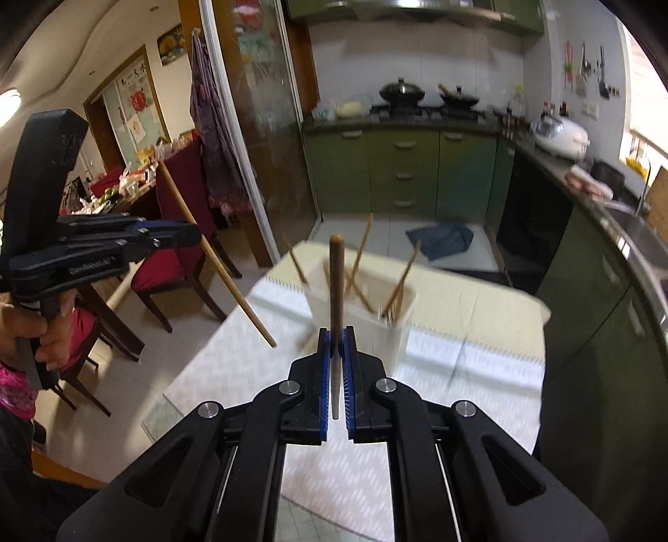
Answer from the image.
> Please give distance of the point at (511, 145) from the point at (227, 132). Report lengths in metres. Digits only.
1.5
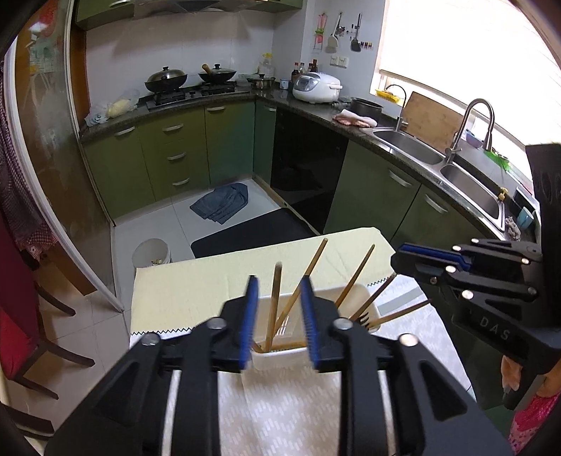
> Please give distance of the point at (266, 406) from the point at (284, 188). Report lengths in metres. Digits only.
1.5
